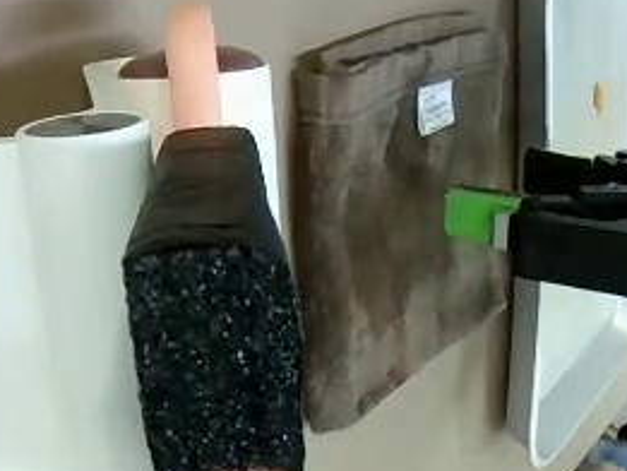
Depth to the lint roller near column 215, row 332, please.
105mm.

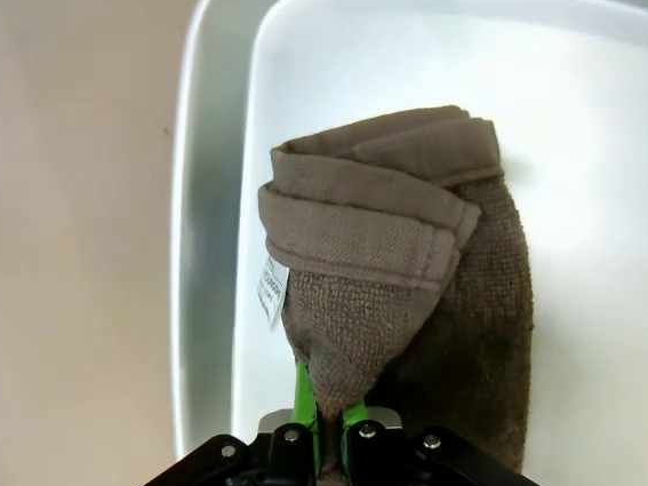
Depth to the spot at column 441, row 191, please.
118mm.

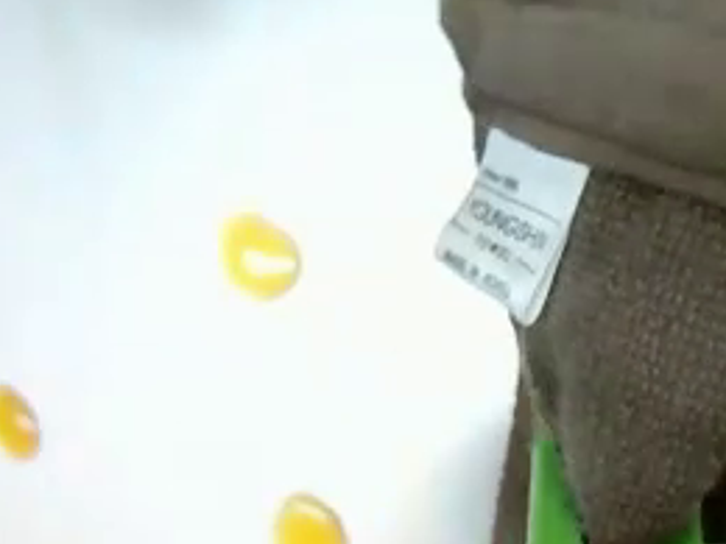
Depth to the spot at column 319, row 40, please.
259mm.

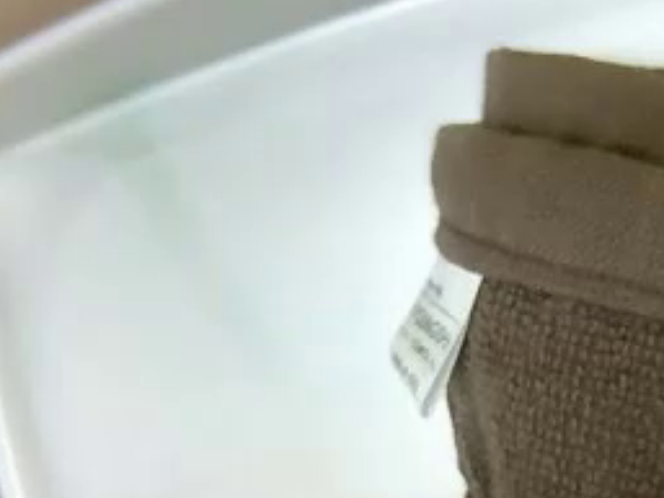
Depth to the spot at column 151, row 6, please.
206mm.

